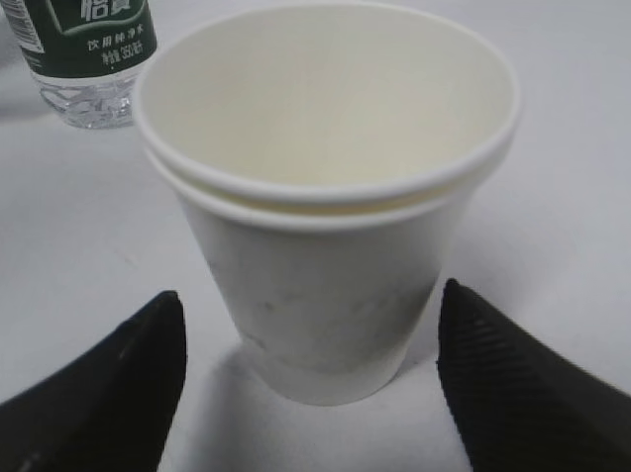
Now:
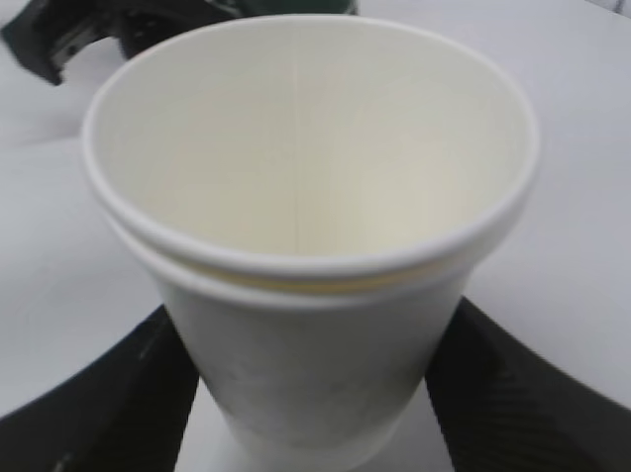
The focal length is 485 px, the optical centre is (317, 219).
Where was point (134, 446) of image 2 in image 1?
on the gripper
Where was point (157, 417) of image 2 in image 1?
on the gripper
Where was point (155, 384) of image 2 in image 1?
on the gripper
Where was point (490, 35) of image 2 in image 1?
out of view
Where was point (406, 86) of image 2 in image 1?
out of view
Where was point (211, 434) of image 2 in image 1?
hidden
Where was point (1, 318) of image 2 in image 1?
out of view
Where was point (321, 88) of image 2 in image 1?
out of view
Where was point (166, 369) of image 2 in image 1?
on the gripper
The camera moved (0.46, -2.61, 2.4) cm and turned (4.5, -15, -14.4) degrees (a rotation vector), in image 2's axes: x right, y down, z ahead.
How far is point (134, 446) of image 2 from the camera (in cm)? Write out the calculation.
In image 1: it moves with the camera, so can't triangulate
Depth by eye ≈ 7.9 cm
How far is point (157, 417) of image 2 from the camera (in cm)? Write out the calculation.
In image 1: it moves with the camera, so can't triangulate
Depth by eye ≈ 9.1 cm
